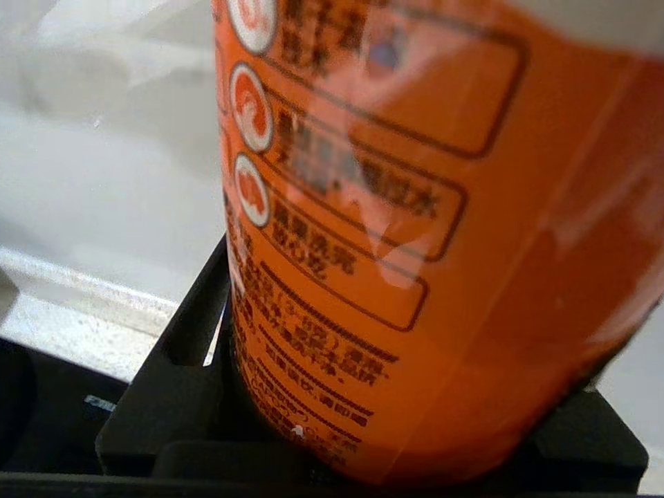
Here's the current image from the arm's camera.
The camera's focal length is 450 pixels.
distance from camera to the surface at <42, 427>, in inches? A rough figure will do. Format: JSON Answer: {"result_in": 14}
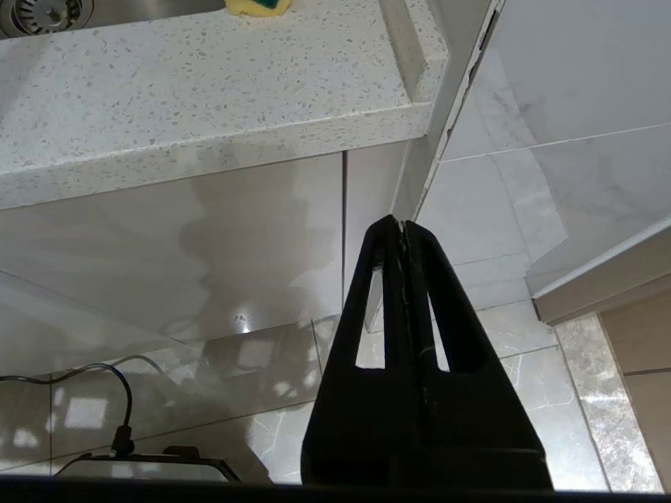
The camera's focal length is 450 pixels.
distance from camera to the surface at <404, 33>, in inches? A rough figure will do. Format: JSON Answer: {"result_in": 11}
